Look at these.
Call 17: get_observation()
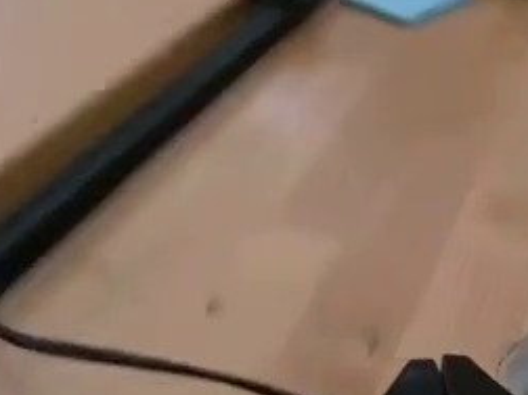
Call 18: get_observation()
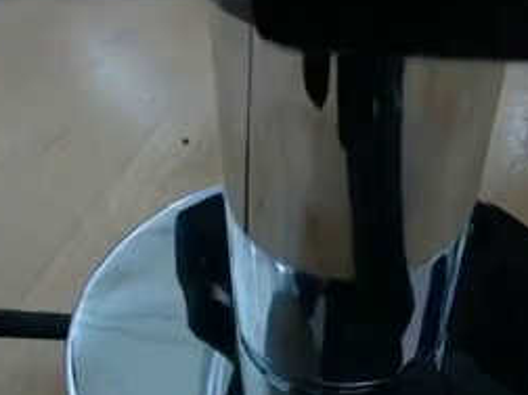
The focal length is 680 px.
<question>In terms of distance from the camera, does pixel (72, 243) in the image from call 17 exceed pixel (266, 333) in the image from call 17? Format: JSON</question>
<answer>{"result": true}</answer>
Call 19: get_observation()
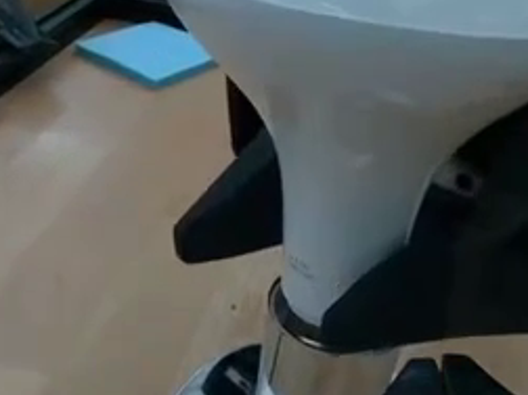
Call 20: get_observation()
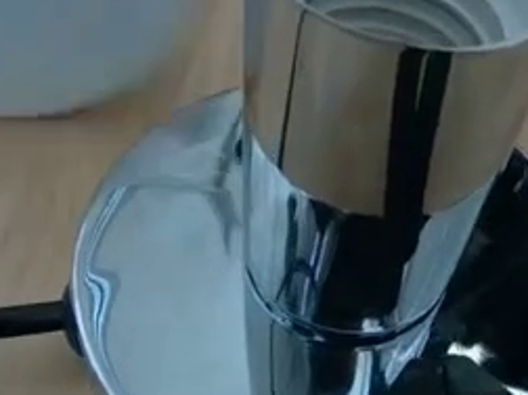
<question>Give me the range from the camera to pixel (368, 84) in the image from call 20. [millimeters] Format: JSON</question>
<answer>{"result_mm": 80}</answer>
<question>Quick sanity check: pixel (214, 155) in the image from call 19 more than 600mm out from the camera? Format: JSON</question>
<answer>{"result": false}</answer>
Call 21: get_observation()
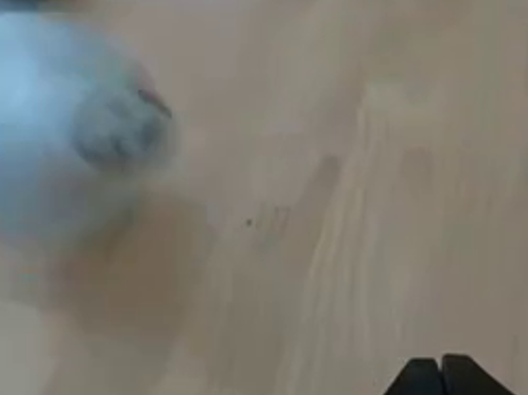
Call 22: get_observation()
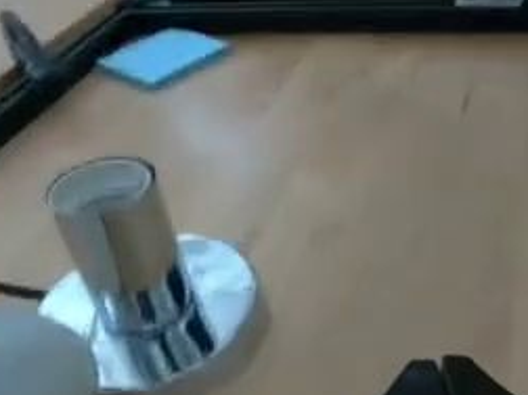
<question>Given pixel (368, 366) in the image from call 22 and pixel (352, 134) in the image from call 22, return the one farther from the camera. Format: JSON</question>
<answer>{"result": "pixel (352, 134) in the image from call 22"}</answer>
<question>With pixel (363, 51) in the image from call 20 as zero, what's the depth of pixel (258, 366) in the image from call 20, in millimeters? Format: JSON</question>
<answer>{"result_mm": 36}</answer>
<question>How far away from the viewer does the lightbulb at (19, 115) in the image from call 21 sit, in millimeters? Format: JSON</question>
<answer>{"result_mm": 235}</answer>
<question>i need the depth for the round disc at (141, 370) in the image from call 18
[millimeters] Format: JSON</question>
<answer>{"result_mm": 132}</answer>
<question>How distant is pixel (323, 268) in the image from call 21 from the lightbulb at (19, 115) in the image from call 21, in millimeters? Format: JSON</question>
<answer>{"result_mm": 117}</answer>
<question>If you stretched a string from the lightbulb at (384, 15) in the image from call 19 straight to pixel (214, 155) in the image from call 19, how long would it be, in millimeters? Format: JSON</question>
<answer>{"result_mm": 302}</answer>
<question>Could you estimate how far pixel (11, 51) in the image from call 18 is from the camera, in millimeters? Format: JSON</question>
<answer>{"result_mm": 252}</answer>
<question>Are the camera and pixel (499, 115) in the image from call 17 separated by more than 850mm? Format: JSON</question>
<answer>{"result": false}</answer>
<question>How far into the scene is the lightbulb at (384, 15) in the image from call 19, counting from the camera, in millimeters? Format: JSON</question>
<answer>{"result_mm": 104}</answer>
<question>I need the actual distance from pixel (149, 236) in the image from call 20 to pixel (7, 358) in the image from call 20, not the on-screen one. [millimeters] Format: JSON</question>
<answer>{"result_mm": 33}</answer>
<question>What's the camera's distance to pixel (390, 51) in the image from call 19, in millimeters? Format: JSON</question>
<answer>{"result_mm": 104}</answer>
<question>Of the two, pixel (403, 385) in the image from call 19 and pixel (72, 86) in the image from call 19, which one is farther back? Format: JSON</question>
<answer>{"result": "pixel (72, 86) in the image from call 19"}</answer>
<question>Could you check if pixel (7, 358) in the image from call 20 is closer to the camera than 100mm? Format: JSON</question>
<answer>{"result": false}</answer>
